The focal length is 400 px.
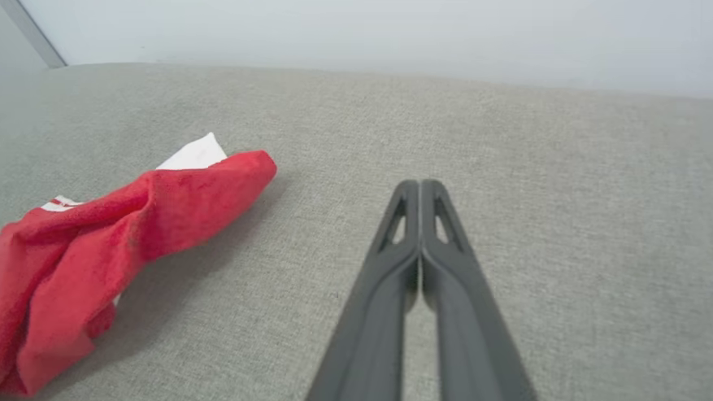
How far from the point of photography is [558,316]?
0.188m

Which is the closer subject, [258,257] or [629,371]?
[629,371]

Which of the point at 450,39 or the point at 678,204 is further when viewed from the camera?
the point at 450,39

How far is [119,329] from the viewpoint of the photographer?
24.5 centimetres

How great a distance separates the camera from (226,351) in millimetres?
220

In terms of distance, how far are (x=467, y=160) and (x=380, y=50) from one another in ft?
1.168

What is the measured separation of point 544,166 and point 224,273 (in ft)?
0.713

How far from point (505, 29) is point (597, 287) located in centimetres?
39.2

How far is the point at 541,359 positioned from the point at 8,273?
0.827 ft

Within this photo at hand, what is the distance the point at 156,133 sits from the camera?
385 millimetres

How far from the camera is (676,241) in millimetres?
200

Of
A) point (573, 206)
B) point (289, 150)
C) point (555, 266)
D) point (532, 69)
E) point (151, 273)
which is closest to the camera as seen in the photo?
point (555, 266)

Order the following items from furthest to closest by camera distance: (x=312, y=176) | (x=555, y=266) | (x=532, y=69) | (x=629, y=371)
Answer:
1. (x=532, y=69)
2. (x=312, y=176)
3. (x=555, y=266)
4. (x=629, y=371)

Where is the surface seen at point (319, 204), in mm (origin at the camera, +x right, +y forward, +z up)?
(-24, 275, -2)

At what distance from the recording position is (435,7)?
0.492 metres

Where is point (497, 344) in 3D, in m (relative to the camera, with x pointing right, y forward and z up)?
(0.022, 0.060, -0.022)

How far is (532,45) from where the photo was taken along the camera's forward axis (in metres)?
0.474

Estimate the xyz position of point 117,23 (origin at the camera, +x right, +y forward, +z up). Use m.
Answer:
(-0.442, 0.767, 0.330)

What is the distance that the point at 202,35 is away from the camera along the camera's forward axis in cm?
70.0

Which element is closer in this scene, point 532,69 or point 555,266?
point 555,266

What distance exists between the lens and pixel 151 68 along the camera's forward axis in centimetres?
54.5

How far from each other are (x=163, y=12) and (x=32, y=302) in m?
0.645

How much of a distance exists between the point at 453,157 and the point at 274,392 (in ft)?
0.599
